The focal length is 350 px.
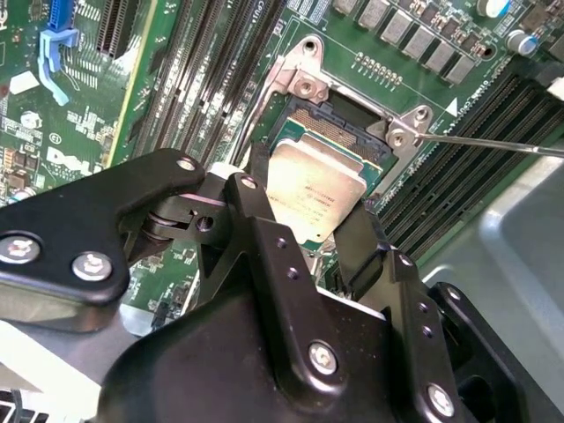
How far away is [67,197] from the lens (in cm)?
7.1

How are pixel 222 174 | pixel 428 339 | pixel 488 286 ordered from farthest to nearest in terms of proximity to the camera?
pixel 488 286, pixel 222 174, pixel 428 339

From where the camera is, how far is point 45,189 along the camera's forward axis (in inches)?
6.80

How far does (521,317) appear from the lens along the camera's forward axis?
14.4 cm

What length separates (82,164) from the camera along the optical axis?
16.5 centimetres

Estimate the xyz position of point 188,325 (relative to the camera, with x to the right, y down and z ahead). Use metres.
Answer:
(-0.016, 0.021, 0.062)

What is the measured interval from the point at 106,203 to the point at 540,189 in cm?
18.1

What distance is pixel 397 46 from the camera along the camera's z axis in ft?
0.42

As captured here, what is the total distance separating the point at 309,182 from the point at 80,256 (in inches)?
3.83

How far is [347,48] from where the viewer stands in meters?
0.13

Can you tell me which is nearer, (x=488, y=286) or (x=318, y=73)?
(x=318, y=73)

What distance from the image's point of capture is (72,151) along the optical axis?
16.1 centimetres

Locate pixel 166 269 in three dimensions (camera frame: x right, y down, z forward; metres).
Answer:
(-0.068, 0.035, 0.206)

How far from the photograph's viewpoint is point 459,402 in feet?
0.23

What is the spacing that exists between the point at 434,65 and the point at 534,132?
6.2 centimetres

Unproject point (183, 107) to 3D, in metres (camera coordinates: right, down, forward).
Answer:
(-0.041, -0.043, 0.146)

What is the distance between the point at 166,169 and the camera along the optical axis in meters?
0.10

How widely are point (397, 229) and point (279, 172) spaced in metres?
0.08

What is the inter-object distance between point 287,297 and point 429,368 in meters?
0.03

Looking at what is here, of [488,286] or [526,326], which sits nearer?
[526,326]

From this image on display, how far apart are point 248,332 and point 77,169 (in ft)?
0.47

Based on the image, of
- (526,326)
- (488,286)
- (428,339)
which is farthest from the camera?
(488,286)

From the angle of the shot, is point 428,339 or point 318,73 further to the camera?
point 318,73
